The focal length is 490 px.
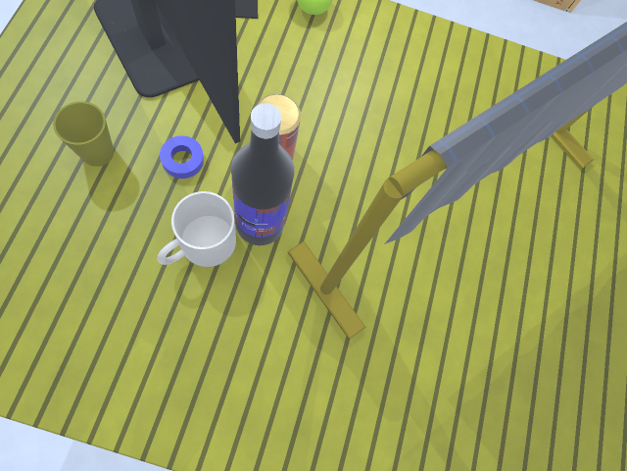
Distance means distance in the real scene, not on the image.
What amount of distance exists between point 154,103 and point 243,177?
0.340 meters

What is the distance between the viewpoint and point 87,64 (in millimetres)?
813

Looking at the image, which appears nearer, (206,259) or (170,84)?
(206,259)

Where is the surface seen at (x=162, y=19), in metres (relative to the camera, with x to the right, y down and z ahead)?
(-0.264, -0.376, 0.848)

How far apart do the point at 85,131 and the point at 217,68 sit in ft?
0.938

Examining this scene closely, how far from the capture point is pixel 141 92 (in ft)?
2.618

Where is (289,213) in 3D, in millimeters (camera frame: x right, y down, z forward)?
(-38, -35, 772)

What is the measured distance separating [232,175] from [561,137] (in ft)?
2.041

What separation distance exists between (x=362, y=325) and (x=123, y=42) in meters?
0.613

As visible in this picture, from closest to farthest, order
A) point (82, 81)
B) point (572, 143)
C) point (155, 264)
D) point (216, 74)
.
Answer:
1. point (216, 74)
2. point (155, 264)
3. point (82, 81)
4. point (572, 143)

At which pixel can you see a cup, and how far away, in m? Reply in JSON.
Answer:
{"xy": [83, 129], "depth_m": 0.739}

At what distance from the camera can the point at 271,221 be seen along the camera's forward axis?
65.7 centimetres

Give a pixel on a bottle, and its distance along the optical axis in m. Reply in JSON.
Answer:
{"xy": [262, 180], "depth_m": 0.553}

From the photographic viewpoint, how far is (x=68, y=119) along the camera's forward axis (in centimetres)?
70.4

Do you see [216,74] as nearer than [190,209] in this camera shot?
Yes

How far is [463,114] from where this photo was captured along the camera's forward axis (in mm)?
875

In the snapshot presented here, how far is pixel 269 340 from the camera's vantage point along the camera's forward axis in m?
0.706

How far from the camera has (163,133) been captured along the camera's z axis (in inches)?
31.08

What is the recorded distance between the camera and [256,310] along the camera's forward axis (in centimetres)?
71.7

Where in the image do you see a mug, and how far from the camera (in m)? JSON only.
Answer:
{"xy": [202, 230], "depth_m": 0.742}
